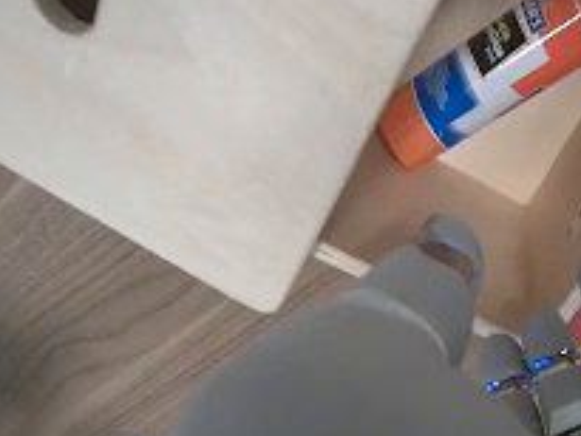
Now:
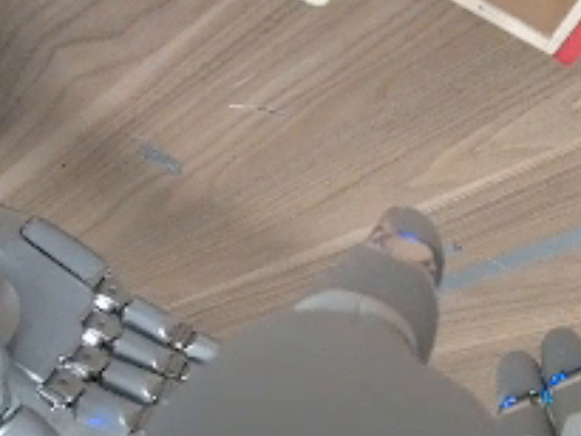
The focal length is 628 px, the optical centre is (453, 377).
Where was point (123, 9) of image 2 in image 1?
[122, 313]
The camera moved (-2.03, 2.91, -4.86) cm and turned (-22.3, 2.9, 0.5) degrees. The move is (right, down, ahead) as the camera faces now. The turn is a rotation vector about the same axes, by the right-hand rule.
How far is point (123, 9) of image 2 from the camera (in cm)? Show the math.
Match in image 1: (122, 313)
Lens distortion: small, but non-square pixels can throw off triangulation
Depth: about 37.0 cm
